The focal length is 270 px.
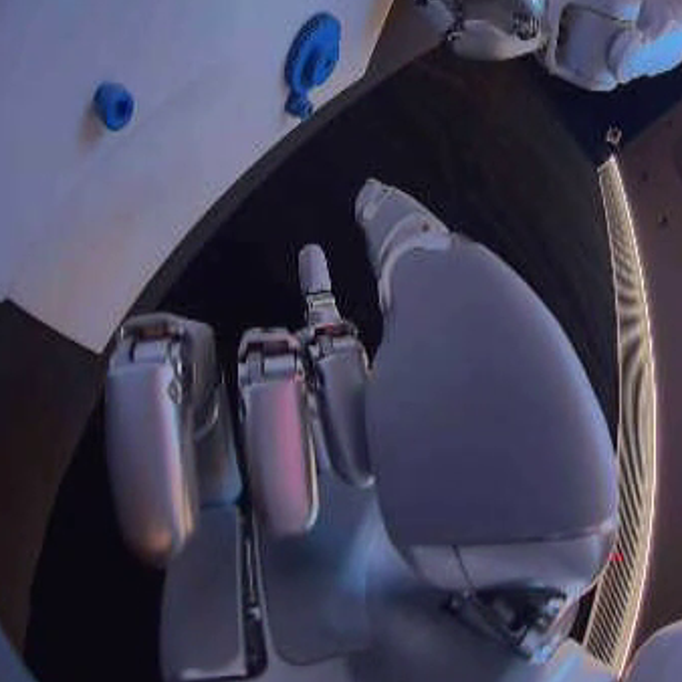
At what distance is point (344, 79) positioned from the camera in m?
0.271

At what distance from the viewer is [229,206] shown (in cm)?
27.1

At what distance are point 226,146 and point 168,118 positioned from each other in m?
0.071

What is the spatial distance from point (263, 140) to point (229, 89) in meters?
0.080

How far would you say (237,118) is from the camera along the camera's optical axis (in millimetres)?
169

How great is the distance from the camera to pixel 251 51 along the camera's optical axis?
132 millimetres

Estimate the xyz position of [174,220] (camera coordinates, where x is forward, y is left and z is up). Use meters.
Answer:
(0.179, 0.128, 0.068)

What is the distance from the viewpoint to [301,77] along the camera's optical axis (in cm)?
18.1

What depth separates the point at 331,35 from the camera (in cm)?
16.4

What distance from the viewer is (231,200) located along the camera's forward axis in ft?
0.885

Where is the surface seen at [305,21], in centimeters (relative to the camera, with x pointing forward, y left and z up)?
(14.6, 3.6, 18.7)

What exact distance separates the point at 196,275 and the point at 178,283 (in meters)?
0.020

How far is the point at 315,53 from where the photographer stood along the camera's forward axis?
16.8 cm

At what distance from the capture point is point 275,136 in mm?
232

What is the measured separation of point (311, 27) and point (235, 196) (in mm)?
164

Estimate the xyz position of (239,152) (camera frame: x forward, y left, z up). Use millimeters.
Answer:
(200, 91, 123)
